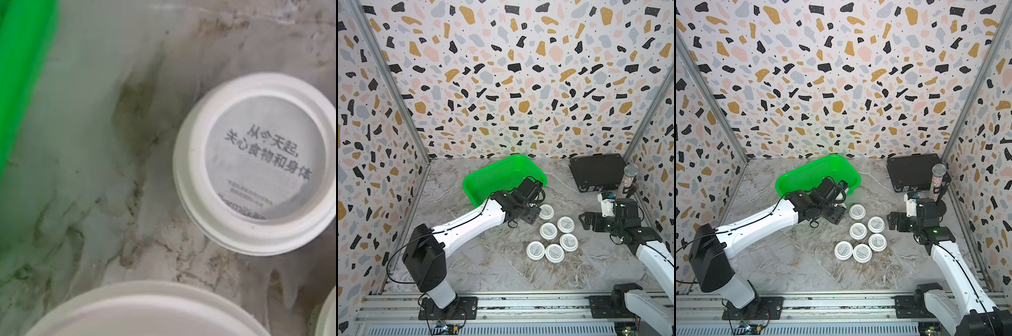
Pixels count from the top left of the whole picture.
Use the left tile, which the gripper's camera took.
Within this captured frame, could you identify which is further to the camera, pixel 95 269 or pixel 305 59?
pixel 305 59

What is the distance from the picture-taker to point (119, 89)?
0.274m

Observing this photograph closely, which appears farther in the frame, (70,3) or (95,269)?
(70,3)

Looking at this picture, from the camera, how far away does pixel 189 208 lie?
0.621 ft

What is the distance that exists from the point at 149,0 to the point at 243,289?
0.555 ft

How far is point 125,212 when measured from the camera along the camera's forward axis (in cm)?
25.8

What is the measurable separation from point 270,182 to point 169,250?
0.274ft

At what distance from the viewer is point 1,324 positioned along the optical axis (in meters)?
0.246

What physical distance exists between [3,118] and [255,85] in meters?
0.099

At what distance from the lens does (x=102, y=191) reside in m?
0.261

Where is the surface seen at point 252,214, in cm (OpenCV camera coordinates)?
(3.4, 1.9, 18.5)

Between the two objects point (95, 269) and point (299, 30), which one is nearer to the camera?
point (95, 269)

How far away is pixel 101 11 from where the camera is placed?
0.935 ft

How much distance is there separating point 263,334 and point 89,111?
0.666ft

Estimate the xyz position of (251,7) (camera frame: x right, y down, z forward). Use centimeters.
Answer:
(4.8, -8.6, 28.2)

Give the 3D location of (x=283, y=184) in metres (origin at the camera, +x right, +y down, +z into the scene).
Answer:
(0.047, 0.008, 0.190)

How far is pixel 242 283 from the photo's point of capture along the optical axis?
0.811 ft

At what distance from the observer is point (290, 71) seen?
0.894 ft

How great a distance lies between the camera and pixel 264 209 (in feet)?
0.610

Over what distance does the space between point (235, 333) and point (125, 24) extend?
0.230 meters
